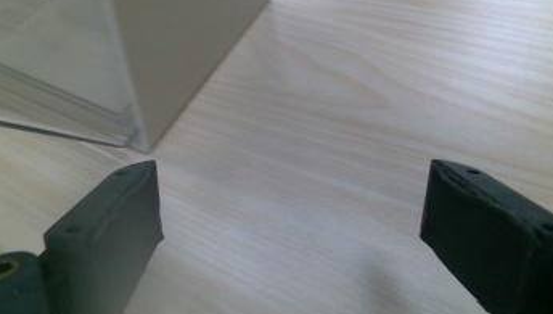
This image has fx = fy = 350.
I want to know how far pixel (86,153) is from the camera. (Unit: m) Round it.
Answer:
Depth: 0.16 m.
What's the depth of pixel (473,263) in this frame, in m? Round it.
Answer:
It's 0.08 m away.
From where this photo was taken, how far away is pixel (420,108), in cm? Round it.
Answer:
17 cm.
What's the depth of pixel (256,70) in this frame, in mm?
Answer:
The camera is 185 mm from pixel (256,70).
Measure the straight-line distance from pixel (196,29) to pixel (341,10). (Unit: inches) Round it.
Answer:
Somewhere around 4 in.
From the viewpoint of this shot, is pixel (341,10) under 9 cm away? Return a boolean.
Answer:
False
